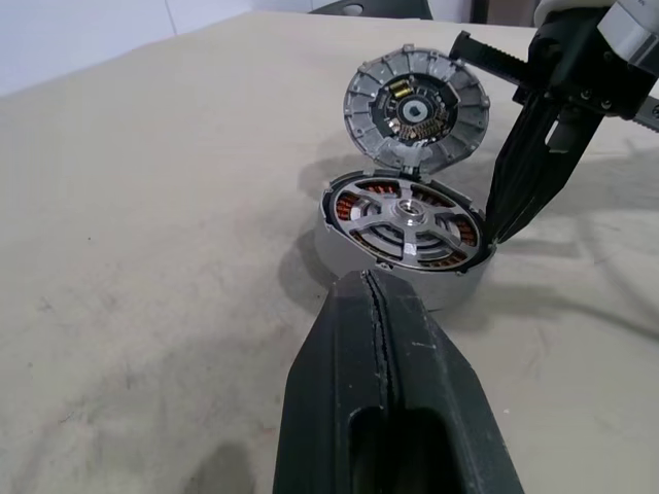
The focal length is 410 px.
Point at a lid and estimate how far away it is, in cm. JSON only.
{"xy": [415, 107], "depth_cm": 23.0}
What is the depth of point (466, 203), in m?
0.23
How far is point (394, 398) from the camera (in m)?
0.06
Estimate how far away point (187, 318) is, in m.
0.21
